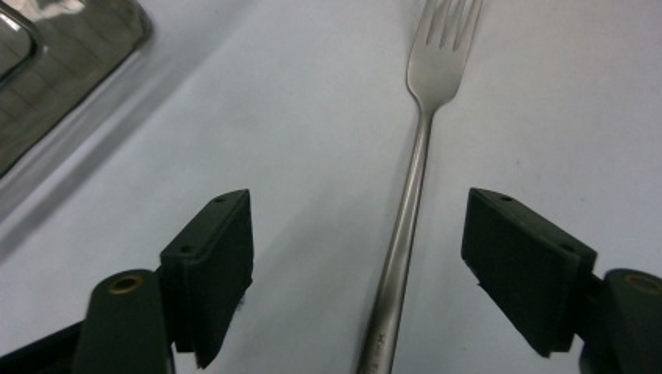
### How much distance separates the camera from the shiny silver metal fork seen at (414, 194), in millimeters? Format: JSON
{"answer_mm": 139}

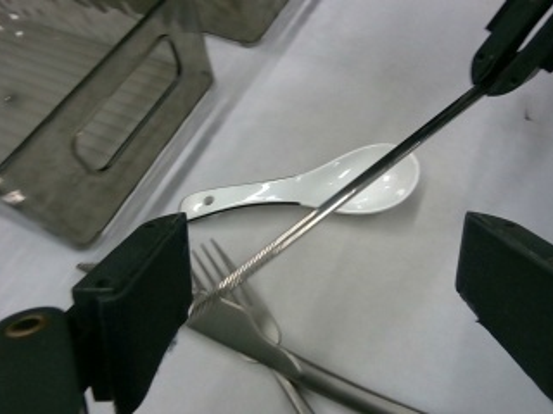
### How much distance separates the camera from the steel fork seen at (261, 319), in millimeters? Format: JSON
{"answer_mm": 188}

